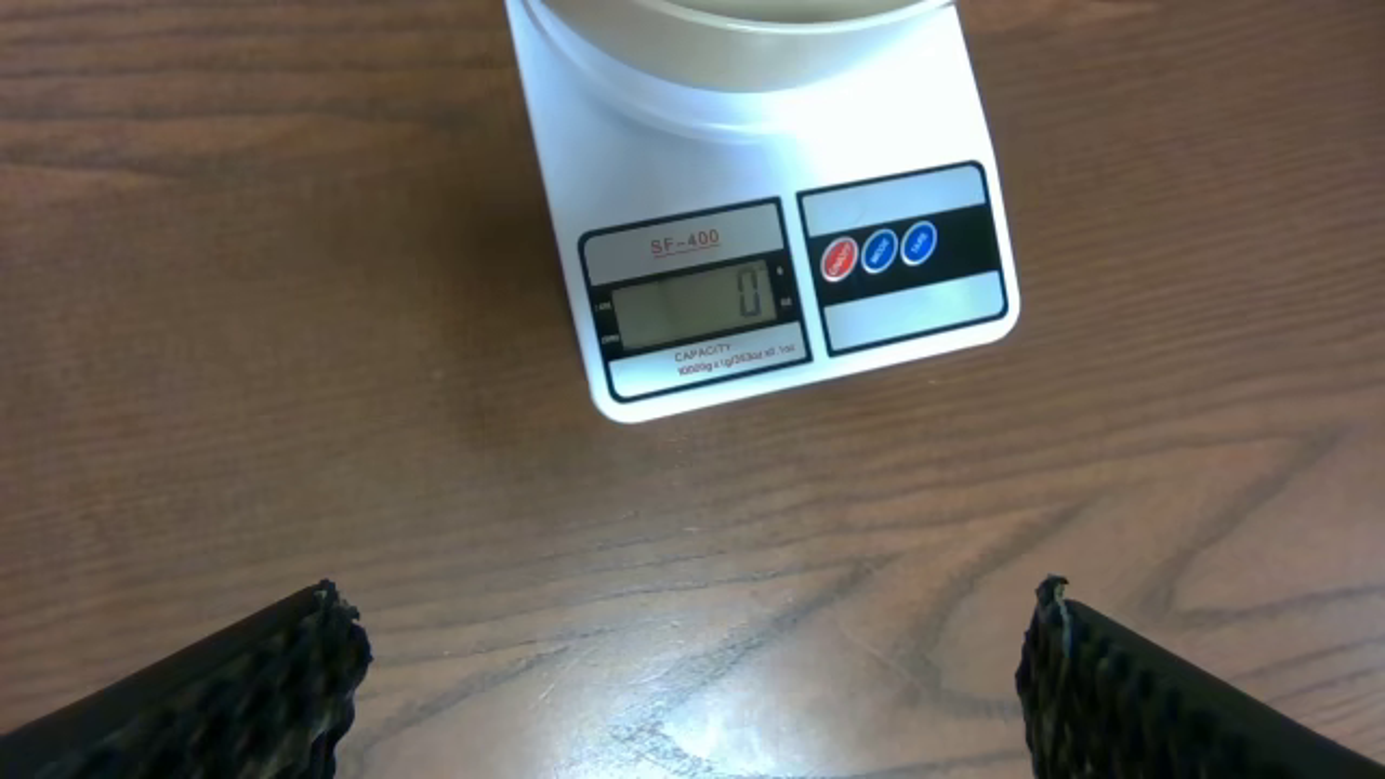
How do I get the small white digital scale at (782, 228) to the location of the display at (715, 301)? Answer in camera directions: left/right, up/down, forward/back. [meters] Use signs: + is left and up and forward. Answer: (+0.022, -0.025, -0.003)
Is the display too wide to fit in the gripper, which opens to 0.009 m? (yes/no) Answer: Yes
